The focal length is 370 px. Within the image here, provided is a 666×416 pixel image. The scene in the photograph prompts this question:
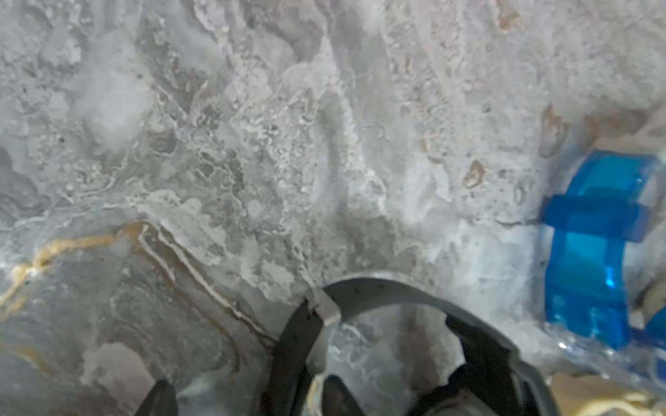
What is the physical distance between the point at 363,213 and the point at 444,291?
0.041m

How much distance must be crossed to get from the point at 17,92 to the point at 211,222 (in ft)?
0.174

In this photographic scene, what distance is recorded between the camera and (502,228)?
140mm

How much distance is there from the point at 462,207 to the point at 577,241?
37mm

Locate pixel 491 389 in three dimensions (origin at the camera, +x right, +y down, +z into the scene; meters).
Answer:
(0.040, 0.045, 0.113)

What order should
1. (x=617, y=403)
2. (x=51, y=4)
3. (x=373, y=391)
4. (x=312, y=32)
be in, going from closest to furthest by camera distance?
(x=51, y=4), (x=312, y=32), (x=373, y=391), (x=617, y=403)

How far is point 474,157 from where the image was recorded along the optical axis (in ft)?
0.424

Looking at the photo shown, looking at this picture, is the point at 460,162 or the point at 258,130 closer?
the point at 258,130

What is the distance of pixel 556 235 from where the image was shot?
14.3 cm

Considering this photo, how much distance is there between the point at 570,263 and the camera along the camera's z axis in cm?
14.0

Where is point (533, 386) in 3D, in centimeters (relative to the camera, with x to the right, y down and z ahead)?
(4.6, 4.0, 10.4)

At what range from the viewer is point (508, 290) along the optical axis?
0.147 m

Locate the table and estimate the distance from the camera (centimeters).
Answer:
(74,79), 7.2 centimeters

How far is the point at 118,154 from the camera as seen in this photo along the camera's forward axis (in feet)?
0.259

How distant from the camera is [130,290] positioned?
86 millimetres

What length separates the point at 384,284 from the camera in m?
0.112

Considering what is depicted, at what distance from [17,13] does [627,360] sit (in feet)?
0.607

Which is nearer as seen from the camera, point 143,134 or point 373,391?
point 143,134
